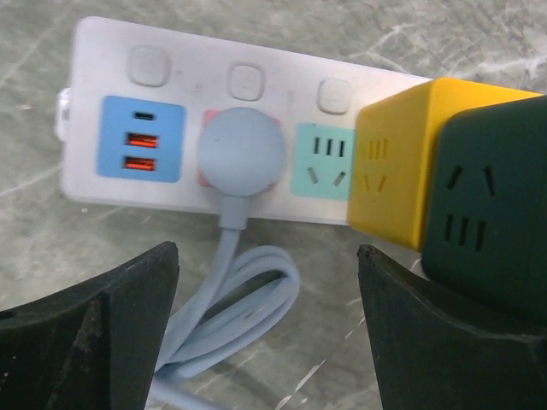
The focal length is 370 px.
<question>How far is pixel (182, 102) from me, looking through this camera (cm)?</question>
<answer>16.1cm.</answer>
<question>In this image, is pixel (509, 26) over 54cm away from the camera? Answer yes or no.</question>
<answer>No.</answer>
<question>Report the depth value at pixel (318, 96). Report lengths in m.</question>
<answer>0.172m.</answer>
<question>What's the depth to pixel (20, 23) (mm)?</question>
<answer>176mm.</answer>
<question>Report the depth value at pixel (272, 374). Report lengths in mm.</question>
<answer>205mm.</answer>
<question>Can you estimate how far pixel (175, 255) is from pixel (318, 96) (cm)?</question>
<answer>9.6cm.</answer>
